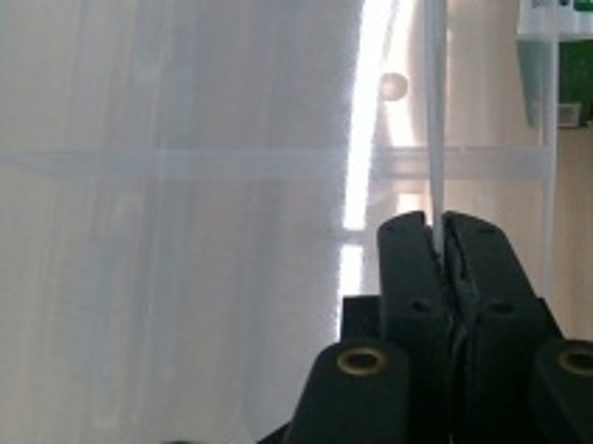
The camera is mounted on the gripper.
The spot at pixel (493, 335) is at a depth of 78 millimeters.
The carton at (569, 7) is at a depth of 178 millimeters.
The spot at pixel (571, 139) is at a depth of 262 millimeters.
